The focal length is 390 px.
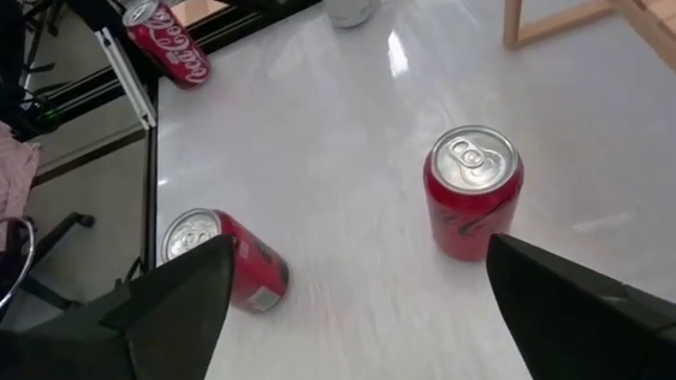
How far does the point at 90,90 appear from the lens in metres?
0.66

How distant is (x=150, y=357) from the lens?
6.4 cm

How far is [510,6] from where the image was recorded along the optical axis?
411mm

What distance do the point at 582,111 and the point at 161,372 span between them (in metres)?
0.43

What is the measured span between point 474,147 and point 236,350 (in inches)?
11.43

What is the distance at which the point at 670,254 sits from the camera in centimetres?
31.0

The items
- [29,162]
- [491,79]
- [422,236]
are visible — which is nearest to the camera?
[422,236]

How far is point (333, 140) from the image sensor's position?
1.530ft

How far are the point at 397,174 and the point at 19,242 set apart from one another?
2062 millimetres

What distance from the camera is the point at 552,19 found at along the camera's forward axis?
1.438ft

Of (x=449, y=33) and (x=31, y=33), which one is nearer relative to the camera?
(x=449, y=33)

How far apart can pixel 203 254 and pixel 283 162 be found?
0.39 metres

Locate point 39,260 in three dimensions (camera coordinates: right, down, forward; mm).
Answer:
(-1361, 320, 1734)

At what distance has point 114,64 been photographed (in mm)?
570

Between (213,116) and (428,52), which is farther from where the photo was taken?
(213,116)

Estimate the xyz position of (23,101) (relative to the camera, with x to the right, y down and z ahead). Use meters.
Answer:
(-0.498, -0.140, 0.602)

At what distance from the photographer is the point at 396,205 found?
0.40 m

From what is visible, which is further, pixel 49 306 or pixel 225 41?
pixel 49 306

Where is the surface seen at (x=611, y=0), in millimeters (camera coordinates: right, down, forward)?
(170, -118, 248)

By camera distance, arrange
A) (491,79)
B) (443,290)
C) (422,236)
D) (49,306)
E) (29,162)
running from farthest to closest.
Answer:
1. (29,162)
2. (49,306)
3. (491,79)
4. (422,236)
5. (443,290)

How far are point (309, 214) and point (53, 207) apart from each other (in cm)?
207.2

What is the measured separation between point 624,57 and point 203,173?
1.602 feet

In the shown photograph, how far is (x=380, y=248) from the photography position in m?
0.39
